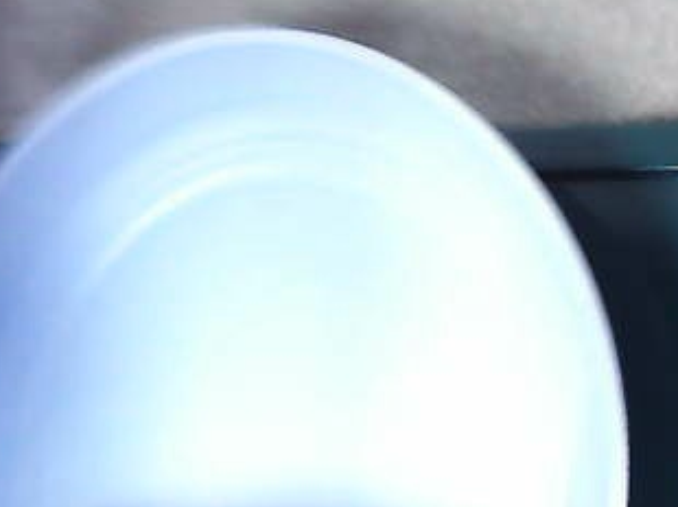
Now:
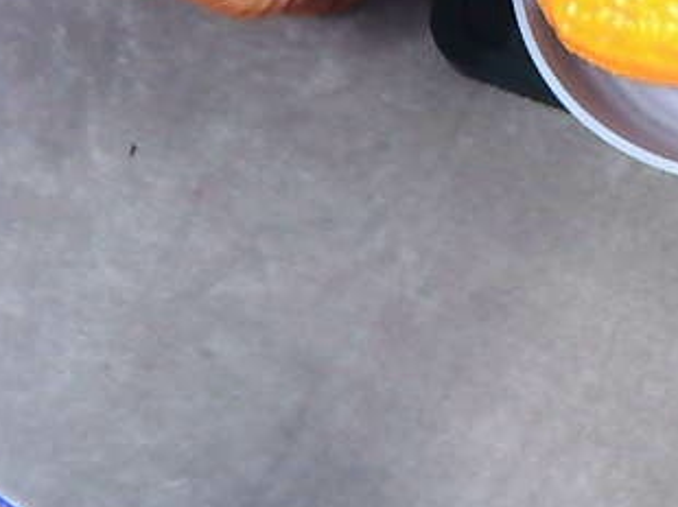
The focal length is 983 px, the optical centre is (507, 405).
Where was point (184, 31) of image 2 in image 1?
out of view
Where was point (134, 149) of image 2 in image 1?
out of view
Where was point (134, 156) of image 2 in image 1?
out of view
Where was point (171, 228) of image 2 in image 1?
out of view
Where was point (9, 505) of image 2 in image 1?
out of view
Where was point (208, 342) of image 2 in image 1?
out of view
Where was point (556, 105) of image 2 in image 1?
out of view
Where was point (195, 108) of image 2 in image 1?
out of view
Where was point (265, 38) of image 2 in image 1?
out of view
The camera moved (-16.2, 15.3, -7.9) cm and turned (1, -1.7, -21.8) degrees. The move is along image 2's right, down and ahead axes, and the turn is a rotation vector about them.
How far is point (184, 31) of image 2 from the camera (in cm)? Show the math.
Same point in image 1: out of view, so can't triangulate
Depth by eye ≈ 42.8 cm
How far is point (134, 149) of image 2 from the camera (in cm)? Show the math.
Same point in image 1: out of view, so can't triangulate
Depth by eye ≈ 42.6 cm
